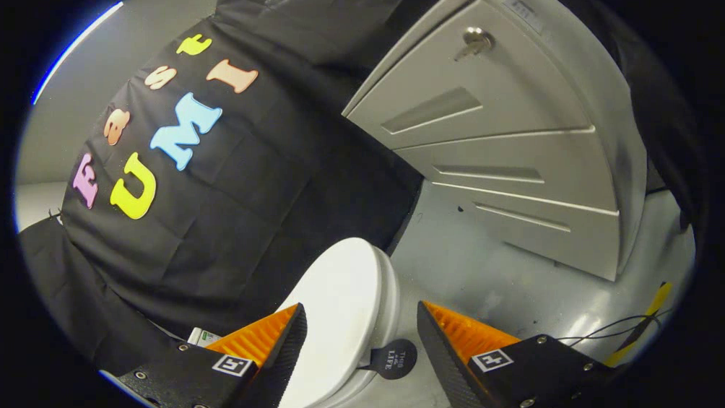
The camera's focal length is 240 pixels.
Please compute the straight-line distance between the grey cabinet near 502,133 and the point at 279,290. 1122 mm
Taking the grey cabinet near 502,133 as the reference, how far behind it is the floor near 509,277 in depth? 369 mm
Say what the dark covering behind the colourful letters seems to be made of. It seems to be made of black fabric.
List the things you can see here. In view are a grey cabinet with a key, a black cloth, colourful letters, a round white object, a small black tag, a thin dark cable, yellow and black tape, a grey surface and two gripper fingers.
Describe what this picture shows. A wide-angle view from a gripper with orange and black fingers shows a round white object in front of a grey cabinet with a key in its lock, beside a black cloth with colourful letters spelling "Fast UMI".
